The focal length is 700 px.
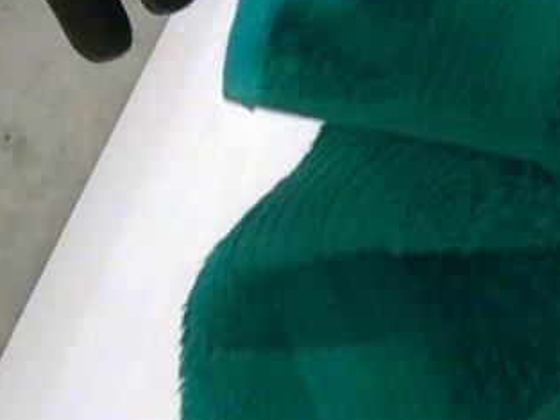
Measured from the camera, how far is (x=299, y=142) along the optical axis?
312 mm

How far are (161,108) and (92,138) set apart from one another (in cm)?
14.8

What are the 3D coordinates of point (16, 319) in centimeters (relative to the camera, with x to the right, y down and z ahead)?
(-21.0, 8.8, 59.5)

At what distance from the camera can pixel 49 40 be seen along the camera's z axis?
70.5cm

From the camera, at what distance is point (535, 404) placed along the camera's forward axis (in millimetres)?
148

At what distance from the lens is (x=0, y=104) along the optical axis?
65.1cm

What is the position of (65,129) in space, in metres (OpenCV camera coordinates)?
(-0.200, -0.076, 0.683)

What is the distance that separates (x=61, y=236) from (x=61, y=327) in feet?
0.587

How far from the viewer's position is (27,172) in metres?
0.644

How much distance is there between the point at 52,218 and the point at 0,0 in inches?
8.67

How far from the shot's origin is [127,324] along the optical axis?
0.366 m

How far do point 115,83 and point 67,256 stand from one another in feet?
0.760

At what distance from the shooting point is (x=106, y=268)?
1.486 ft

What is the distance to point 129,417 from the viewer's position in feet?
0.997
